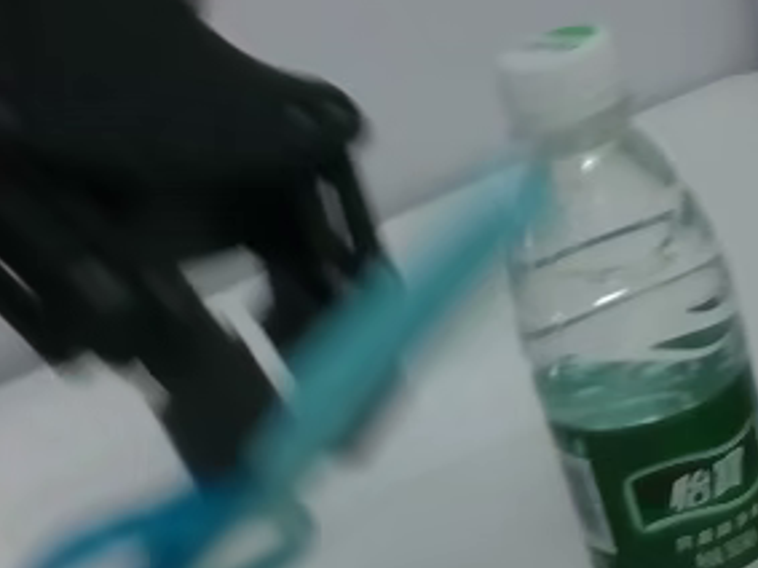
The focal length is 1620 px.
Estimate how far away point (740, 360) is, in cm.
43.2
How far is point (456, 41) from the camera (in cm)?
86.6
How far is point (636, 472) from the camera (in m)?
0.431
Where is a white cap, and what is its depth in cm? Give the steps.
Position in the image: (561, 81)
Edge pixels: (505, 95), (616, 63)
Apparent span = sqrt((616 - 505)^2 + (95 - 63)^2) = 116 px
Real span ≈ 2.8 cm
Depth = focal length * real span / apparent span = 1620 * 2.8 / 116 = 39.1 cm
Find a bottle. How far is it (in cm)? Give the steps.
Position in the image: (620, 279)
Edge pixels: (533, 370), (738, 319)
Apparent span = sqrt((738 - 533)^2 + (370 - 319)^2) = 211 px
Real span ≈ 5.6 cm
Depth = focal length * real span / apparent span = 1620 * 5.6 / 211 = 43.0 cm
